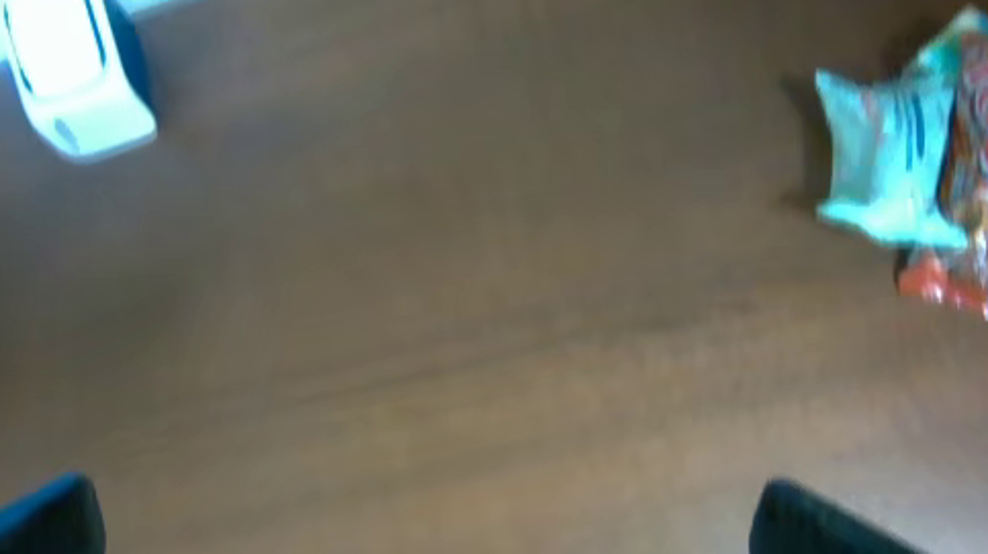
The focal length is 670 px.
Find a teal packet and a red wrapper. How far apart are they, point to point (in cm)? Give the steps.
Teal packet: pixel (890, 119), depth ≈ 41.3 cm
Red wrapper: pixel (946, 279), depth ≈ 41.6 cm
Gap in the image plane ≈ 10.7 cm
Depth gap = 41.6 - 41.3 = 0.3 cm
Distance = √(gap in the image plane² + depth gap²) = √(10.7² + 0.3²) = 10.7 cm
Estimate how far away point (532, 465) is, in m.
0.432
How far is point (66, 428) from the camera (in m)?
0.504
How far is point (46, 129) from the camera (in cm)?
54.0
